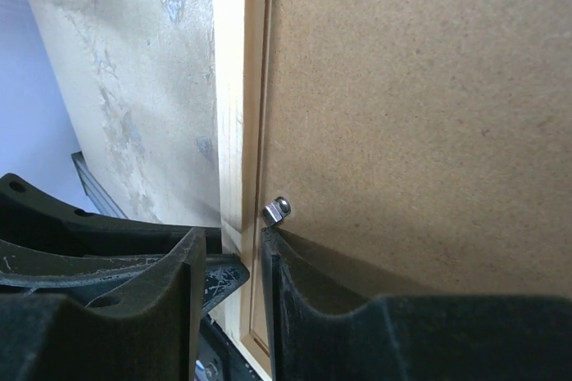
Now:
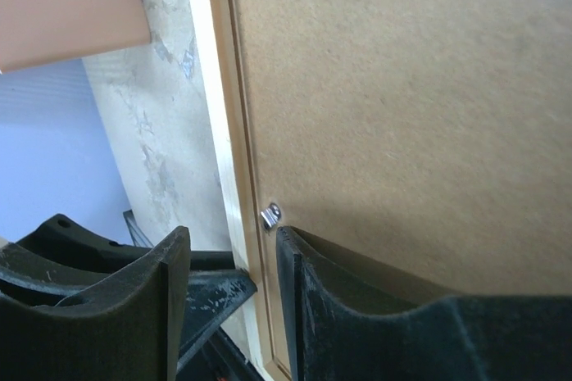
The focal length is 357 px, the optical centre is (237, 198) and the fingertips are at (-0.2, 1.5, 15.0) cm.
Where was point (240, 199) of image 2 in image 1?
[243, 186]
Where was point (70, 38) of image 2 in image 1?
out of view
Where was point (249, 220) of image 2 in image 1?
[248, 207]
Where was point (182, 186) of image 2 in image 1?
[151, 143]
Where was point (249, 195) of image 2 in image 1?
[252, 181]
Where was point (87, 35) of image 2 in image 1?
out of view
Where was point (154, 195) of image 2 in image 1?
[113, 144]
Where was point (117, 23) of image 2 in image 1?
out of view
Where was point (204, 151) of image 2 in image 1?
[186, 112]
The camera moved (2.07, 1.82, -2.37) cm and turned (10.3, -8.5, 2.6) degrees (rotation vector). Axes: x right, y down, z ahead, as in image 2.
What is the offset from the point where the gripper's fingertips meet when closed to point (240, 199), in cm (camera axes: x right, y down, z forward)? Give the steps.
Same point in image 1: (243, 186)
Lens distortion: small
Corrected for the turn = (243, 186) rotated by (-10.3, 8.5, -2.6) degrees = (298, 249)
Shift in x = 298 − 240 = 58 px
Pixels from centre = 298 − 237 = 61 px
Depth = (focal length × move right − pixels from centre × move ahead) ÷ shift = (357 × 2.07 − 61 × (-2.37)) ÷ 58 = (738.99 − (-144.57)) ÷ 58 = 883.56 ÷ 58 = 15.2 cm
Right of the camera = (x − centre x) × depth ÷ focal length = (240 − 237) × 15.2 ÷ 357 = 0.1 cm
Down from the camera = (y − centre y) × depth ÷ focal length = (199 − 198) × 15.2 ÷ 357 = 0.0 cm
From the fingertips = (right, down, depth) − fingertips = (0.1, 0.0, 15.2) − (-0.2, 1.5, 15.0) = (0.3, -1.5, 0.2) cm
Would the fingertips close on that exact spot? maybe
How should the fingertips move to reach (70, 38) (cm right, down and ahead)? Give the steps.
Same point in image 1: out of view, so can't triangulate
Depth ≈ 20.1 cm
Right of the camera = (x − centre x) × depth ÷ focal length = (70 − 237) × 20.1 ÷ 357 = -9.4 cm
Down from the camera = (y − centre y) × depth ÷ focal length = (38 − 198) × 20.1 ÷ 357 = -9.0 cm
From the fingertips = (right, down, depth) − fingertips = (-9.4, -9.0, 20.1) − (-0.2, 1.5, 15.0) = (-9.2, -10.5, 5.1) cm
Would the fingertips close on that exact spot? no
